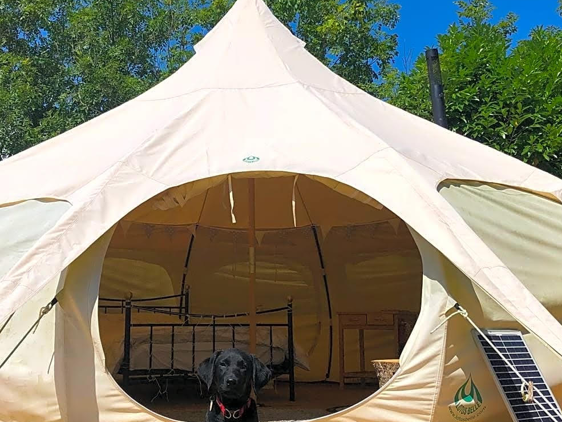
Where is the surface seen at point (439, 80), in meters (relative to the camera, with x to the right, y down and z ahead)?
(1.76, -1.45, 8.60)

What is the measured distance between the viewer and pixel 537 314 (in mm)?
3913

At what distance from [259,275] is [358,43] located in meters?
11.2

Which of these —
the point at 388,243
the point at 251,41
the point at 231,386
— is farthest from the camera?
the point at 388,243

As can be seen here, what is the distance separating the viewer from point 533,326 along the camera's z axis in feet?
12.7

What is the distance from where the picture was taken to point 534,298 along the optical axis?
400 cm

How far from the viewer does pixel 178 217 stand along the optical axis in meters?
8.66

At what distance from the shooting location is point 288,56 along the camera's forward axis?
6.83m

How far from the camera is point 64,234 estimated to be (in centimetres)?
440

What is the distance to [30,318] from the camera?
15.6 ft

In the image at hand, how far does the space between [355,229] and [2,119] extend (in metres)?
9.09

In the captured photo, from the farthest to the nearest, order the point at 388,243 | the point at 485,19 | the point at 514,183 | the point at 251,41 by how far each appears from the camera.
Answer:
the point at 485,19, the point at 388,243, the point at 251,41, the point at 514,183

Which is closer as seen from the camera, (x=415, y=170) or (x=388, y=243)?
(x=415, y=170)

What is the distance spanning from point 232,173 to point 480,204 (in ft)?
5.66

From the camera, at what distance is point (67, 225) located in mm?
4438

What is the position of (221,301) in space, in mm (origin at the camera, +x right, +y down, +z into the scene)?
(-694, 1052, 8949)

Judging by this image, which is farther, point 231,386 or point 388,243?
point 388,243

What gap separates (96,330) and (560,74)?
704 cm

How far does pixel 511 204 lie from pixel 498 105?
431 centimetres

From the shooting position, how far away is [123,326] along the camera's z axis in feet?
26.9

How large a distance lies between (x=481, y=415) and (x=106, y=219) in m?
2.60

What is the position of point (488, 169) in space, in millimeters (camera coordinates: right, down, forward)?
(1553, -312, 5803)
